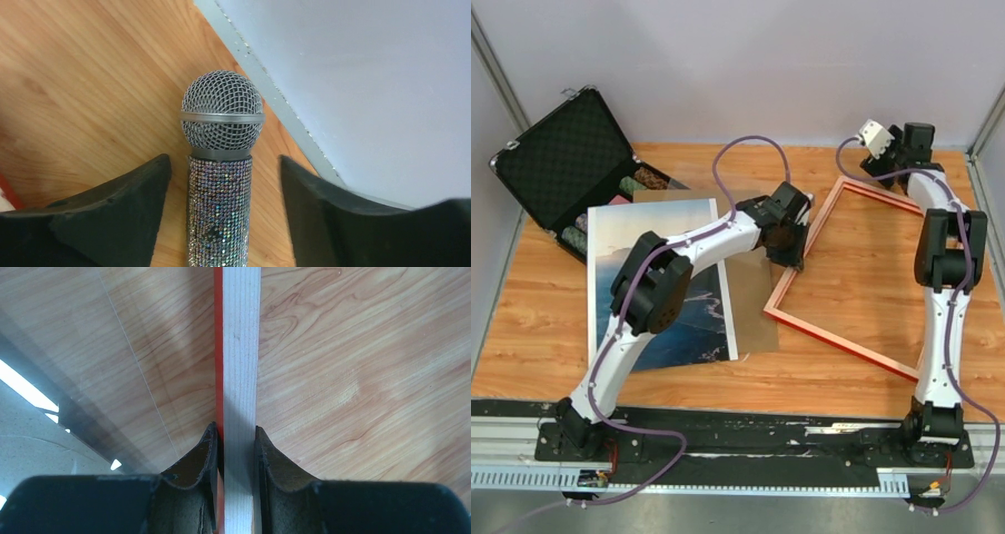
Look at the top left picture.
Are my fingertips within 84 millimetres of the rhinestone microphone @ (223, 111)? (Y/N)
Y.
